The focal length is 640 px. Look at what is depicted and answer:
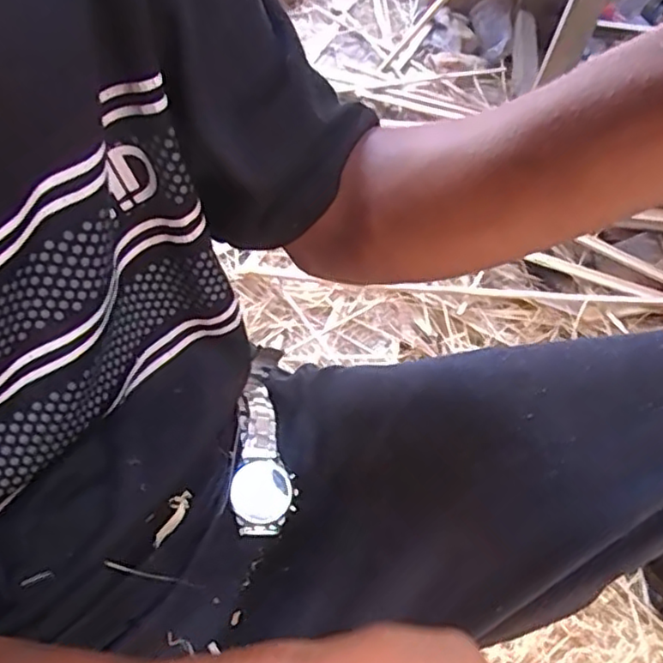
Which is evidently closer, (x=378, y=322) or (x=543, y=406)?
(x=543, y=406)

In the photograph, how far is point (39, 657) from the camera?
236 mm

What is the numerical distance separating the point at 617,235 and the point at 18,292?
1.008m

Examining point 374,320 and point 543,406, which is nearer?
point 543,406

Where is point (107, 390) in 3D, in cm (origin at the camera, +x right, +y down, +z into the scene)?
(-11.4, 3.0, 32.8)

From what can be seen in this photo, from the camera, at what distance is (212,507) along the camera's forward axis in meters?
0.360

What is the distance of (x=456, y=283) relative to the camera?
37.82 inches

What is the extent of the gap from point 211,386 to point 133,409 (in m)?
0.044

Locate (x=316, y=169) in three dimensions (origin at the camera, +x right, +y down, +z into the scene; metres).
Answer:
(-0.007, -0.078, 0.308)

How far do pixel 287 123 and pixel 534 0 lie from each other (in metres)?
1.318

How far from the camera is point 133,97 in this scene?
26.9cm

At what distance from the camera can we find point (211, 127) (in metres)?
0.276

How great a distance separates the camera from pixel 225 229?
33.5 cm

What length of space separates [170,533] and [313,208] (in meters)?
0.187

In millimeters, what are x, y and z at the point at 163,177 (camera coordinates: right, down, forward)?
(-77, -71, 295)

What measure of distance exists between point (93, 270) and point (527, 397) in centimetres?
23.7

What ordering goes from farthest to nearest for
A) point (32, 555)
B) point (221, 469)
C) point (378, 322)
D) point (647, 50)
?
point (378, 322) → point (221, 469) → point (32, 555) → point (647, 50)

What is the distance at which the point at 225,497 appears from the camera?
0.368m

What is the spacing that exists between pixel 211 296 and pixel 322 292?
581mm

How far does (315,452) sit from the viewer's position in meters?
0.391

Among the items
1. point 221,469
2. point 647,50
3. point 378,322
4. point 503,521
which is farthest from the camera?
point 378,322

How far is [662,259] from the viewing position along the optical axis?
1.016 m

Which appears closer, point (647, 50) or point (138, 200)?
point (647, 50)
